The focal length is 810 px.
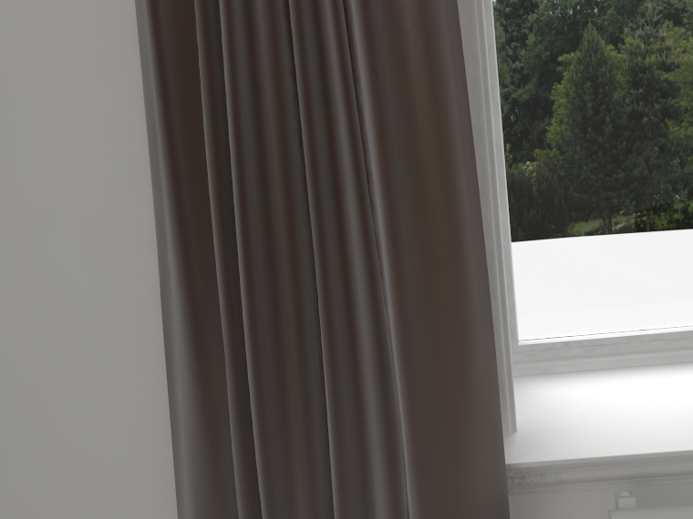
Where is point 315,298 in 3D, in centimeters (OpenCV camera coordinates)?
(-5, 6, 124)

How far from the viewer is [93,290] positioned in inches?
53.1

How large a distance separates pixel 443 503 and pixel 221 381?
0.38m

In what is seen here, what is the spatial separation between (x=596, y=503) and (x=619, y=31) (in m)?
0.89

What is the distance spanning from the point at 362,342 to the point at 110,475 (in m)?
0.53

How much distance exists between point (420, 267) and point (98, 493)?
706 millimetres

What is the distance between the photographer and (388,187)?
3.79 feet

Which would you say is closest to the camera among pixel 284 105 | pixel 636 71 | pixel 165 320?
pixel 284 105

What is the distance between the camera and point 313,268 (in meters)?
1.23

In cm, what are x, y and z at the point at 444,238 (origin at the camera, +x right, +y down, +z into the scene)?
(14, -3, 118)

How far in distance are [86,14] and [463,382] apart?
826 mm

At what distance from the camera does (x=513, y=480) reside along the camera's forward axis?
1.34 meters

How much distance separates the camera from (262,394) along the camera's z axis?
121cm

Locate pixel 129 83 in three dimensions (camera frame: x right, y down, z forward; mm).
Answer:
(-350, -285, 1287)

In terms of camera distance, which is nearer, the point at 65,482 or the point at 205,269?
the point at 205,269

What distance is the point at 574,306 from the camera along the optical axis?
1.69 meters

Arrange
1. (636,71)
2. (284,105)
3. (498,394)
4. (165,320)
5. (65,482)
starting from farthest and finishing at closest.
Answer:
(636,71), (65,482), (165,320), (498,394), (284,105)

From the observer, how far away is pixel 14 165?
1318mm

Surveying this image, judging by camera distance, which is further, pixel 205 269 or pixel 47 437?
pixel 47 437

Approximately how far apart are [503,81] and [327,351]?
2.39ft

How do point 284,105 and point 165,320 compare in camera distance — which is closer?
point 284,105

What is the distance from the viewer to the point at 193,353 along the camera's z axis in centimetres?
124

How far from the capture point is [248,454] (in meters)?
1.26
